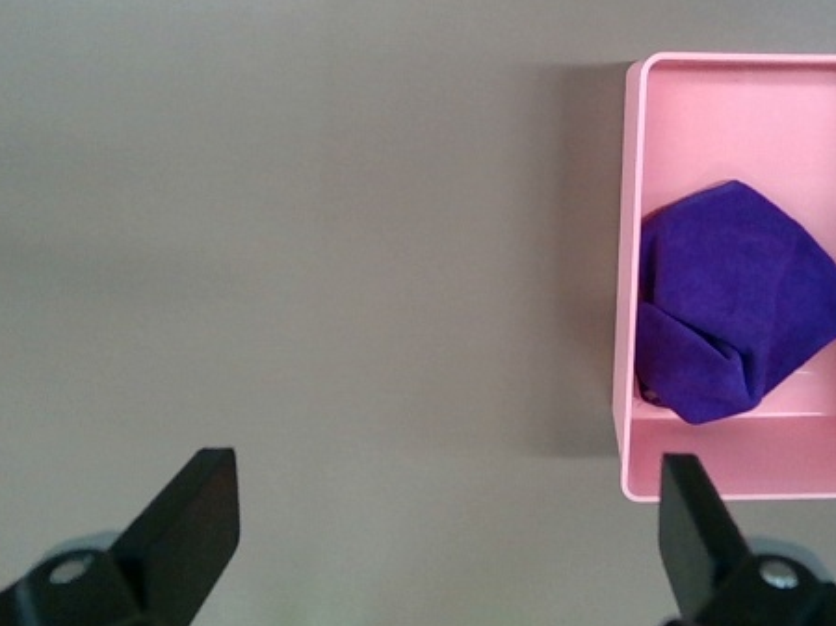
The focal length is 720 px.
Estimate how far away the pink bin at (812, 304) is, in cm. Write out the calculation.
Actual size ≈ 33.2 cm
Edges: (810, 497), (815, 56)
Size in pixels = sqrt((815 - 810)^2 + (497 - 56)^2) = 441 px
Distance = focal length * actual size / size in pixels = 720 * 33.2 / 441 = 54.2 cm
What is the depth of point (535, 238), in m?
0.581
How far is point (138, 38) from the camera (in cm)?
53.7
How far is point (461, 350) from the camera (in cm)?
60.3
